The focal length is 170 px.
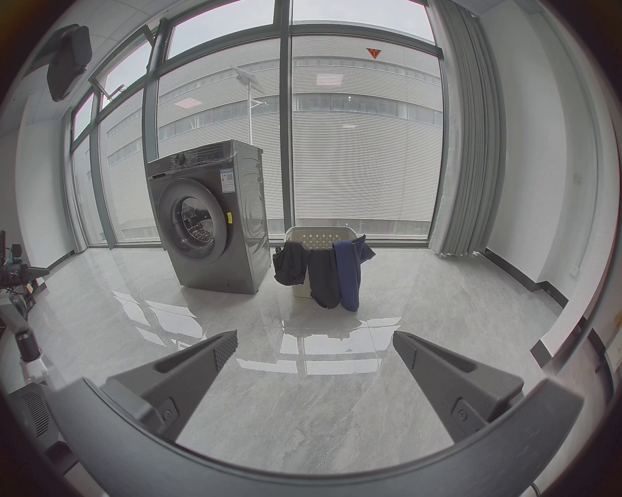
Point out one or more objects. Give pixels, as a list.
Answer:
- washing machine (207, 216)

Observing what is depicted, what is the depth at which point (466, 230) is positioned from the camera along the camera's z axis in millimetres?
1193

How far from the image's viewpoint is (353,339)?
2.232 feet

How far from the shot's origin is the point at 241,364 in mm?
566

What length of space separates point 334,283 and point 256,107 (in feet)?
4.91

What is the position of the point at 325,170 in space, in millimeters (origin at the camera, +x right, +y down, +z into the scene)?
(122, -670, 1370)

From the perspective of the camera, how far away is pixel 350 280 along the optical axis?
0.79m

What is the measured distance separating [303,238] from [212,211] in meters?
0.53

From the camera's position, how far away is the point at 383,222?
154.8 centimetres

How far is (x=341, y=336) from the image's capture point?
0.70 m

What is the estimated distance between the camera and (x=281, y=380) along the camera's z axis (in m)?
0.52

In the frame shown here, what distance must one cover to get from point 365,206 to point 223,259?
1249mm

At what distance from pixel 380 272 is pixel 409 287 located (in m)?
0.24

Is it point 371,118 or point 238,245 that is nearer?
point 238,245

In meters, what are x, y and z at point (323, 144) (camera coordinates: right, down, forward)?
(0.097, -0.873, 1.276)

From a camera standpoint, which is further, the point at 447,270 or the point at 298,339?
the point at 447,270

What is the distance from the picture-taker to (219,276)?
2.973 ft

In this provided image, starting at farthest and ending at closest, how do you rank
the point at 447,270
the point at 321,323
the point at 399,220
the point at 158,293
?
1. the point at 399,220
2. the point at 447,270
3. the point at 158,293
4. the point at 321,323
